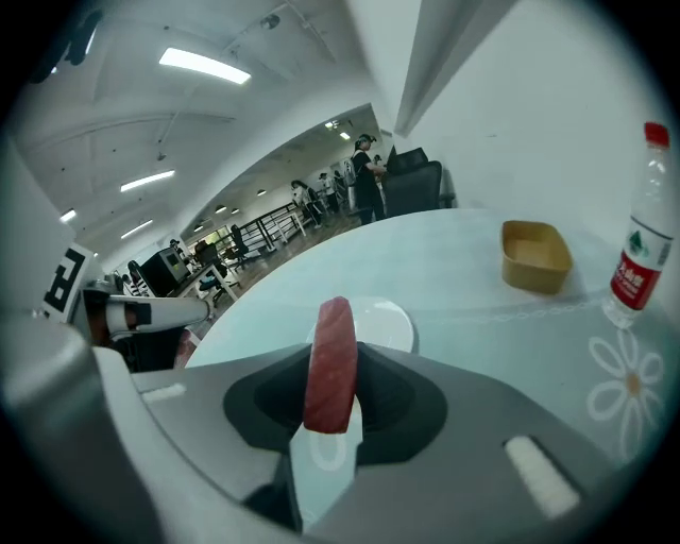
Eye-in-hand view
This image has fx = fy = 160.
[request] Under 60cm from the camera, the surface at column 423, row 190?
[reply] No.
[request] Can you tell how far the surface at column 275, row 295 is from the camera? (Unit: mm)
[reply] Roughly 422mm.
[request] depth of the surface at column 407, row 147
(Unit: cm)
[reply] The camera is 213.6cm from the surface at column 407, row 147.
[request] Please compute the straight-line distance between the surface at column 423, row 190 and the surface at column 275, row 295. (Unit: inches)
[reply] About 50.8in, straight-line.
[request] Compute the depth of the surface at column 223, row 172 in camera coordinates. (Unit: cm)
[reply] I'd say 315.0cm.
